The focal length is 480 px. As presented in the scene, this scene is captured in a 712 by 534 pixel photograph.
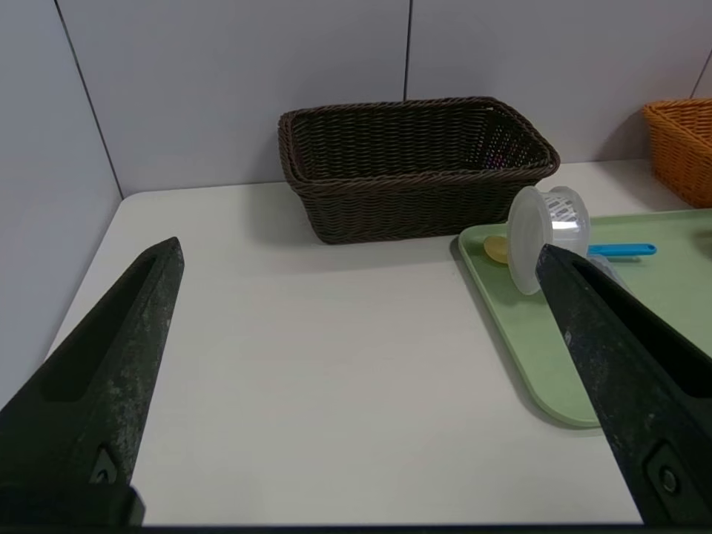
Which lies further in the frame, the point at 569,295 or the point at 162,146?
the point at 162,146

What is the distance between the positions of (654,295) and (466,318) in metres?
0.193

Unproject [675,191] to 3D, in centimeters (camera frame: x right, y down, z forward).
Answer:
(42.4, -10.0, 66.3)

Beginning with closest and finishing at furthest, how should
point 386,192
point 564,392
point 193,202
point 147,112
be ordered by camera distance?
point 564,392 < point 386,192 < point 147,112 < point 193,202

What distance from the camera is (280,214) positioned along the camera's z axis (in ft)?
2.048

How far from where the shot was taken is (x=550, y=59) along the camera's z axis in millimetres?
631

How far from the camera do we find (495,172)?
1.641 feet

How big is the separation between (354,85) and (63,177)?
0.365 meters

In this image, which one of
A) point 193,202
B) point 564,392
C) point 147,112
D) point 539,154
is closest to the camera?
point 564,392

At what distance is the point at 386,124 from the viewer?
63.5 cm

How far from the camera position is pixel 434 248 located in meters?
0.563

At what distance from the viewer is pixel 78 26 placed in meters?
0.527

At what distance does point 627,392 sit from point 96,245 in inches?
24.13

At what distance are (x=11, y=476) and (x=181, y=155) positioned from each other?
0.641 m

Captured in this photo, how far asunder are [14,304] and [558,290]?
1.460 ft

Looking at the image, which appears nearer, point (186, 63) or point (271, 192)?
point (186, 63)

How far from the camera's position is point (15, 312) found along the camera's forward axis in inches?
15.59

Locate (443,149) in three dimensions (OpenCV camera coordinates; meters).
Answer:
(0.120, -0.161, 0.668)

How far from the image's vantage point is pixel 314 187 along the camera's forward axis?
47.7 centimetres

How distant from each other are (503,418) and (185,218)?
1.488 ft

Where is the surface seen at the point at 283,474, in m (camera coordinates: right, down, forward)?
(-0.053, 0.152, 0.346)

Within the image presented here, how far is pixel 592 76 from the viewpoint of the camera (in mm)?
654

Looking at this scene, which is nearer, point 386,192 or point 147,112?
point 386,192
